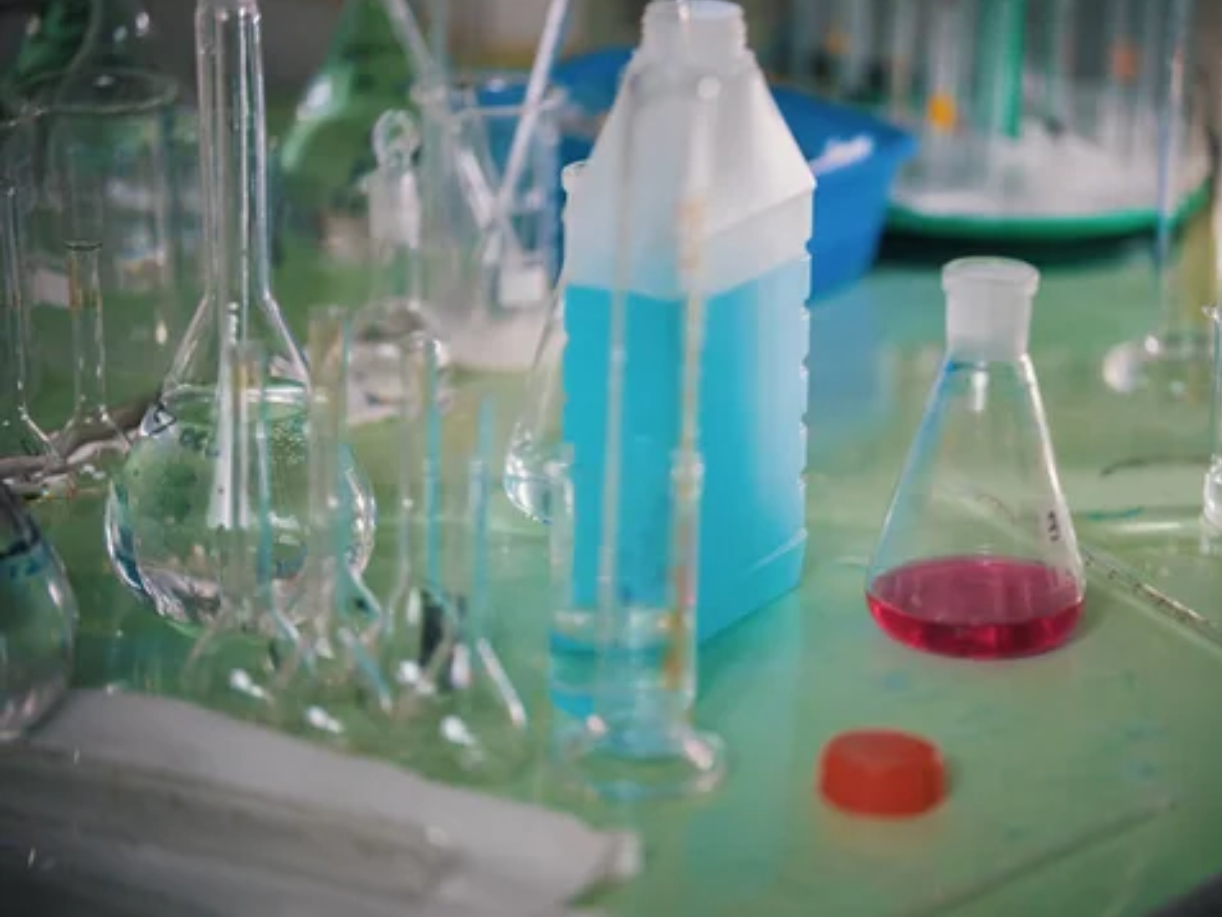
### Where along the depth axis is the white plastic bottle seen at 657,318, counting from the camera?
1.21 m.

### What depth does the camera see the blue plastic tray seen at 815,139 at?
1.72 m.

### Tell me the distance from the camera to the laboratory glassware seen at 226,313.
1.29 m.

### What's the spatial distance between the blue plastic tray seen at 815,139 and the laboratory glassware seen at 226,313?
0.49 m.

### i need the depth for the surface at 593,416
1.22 m.

### What depth does the camera see the surface at 949,449 at?
1.31 m.

### Which is the more distant of the surface at 836,462 and the surface at 669,667?
The surface at 836,462.

### How far is it from the surface at 593,416 over to the white plastic bottle seen at 657,318?
0.04 m.

